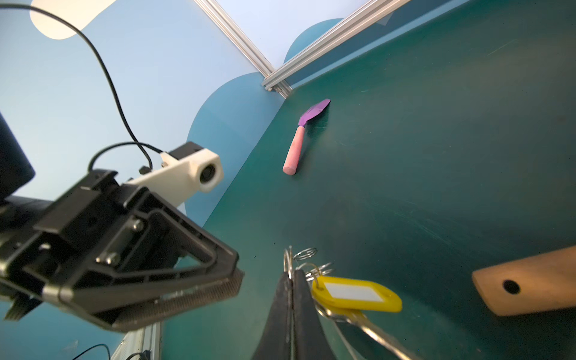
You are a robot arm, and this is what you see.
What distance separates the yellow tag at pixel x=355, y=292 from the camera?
around 10.9 cm

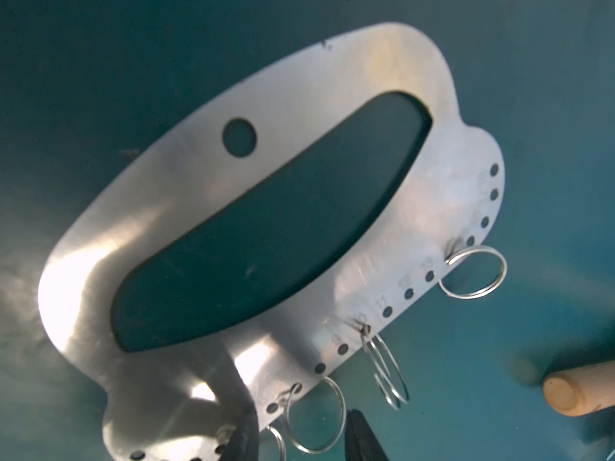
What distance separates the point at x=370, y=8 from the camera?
around 7.7 cm

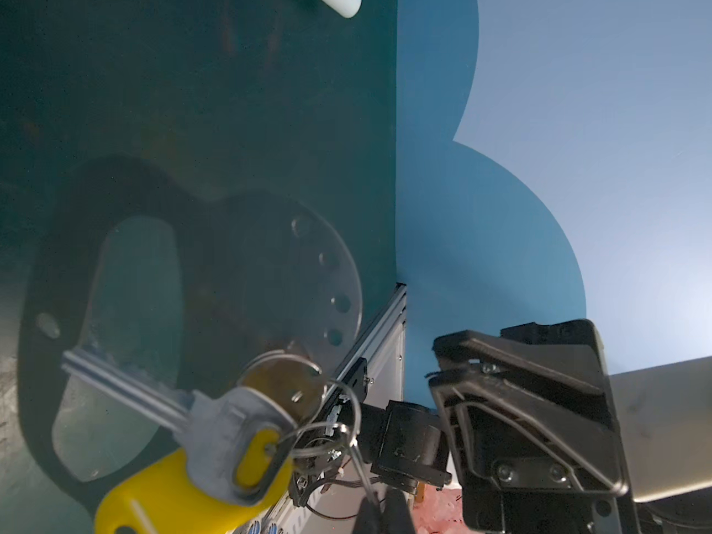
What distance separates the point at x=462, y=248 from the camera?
around 63.1 cm

